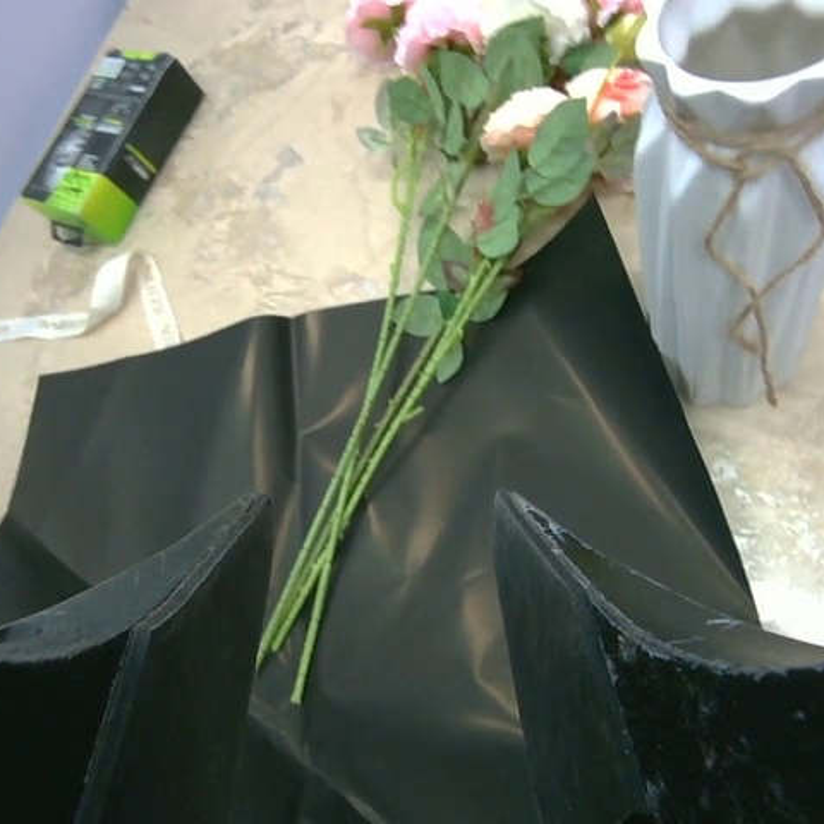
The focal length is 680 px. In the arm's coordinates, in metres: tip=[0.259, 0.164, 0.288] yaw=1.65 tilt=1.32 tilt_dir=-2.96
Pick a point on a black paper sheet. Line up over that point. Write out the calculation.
Black paper sheet: pixel (562, 412)
Going straight down, the gripper lands at: (571, 637)
Offset right in the picture: about 0.011 m
Offset up in the picture: about 0.135 m
Picture right, in the arm's axes = (cos(yaw), sin(yaw)) = (cos(1.65), sin(1.65)) = (-0.079, 0.997)
Picture up, in the arm's axes = (-sin(yaw), cos(yaw)) = (-0.997, -0.079)
Move = offset right * picture right + offset up * picture up = 0.011 * (-0.079, 0.997) + 0.135 * (-0.997, -0.079) = (-0.135, 0.000) m
Target = tip + move = (0.259, 0.164) + (-0.135, 0.000) = (0.124, 0.164) m
Length of the move = sqrt((-0.135)^2 + 0.000^2) = 0.135 m
Lined up to begin with (within 0.02 m)? 0.135 >= 0.02, so no
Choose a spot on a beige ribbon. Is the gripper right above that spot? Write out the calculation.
Beige ribbon: pixel (752, 153)
Going straight down, the gripper lands at: (571, 637)
Offset right in the picture: about 0.103 m
Offset up in the picture: about 0.117 m
Picture right, in the arm's axes = (cos(yaw), sin(yaw)) = (cos(1.65), sin(1.65)) = (-0.079, 0.997)
Picture up, in the arm's axes = (-sin(yaw), cos(yaw)) = (-0.997, -0.079)
Move = offset right * picture right + offset up * picture up = 0.103 * (-0.079, 0.997) + 0.117 * (-0.997, -0.079) = (-0.125, 0.093) m
Target = tip + move = (0.259, 0.164) + (-0.125, 0.093) = (0.134, 0.257) m
Length of the move = sqrt((-0.125)^2 + 0.093^2) = 0.156 m
Lined up (within 0.02 m)? 0.156 >= 0.02, so no
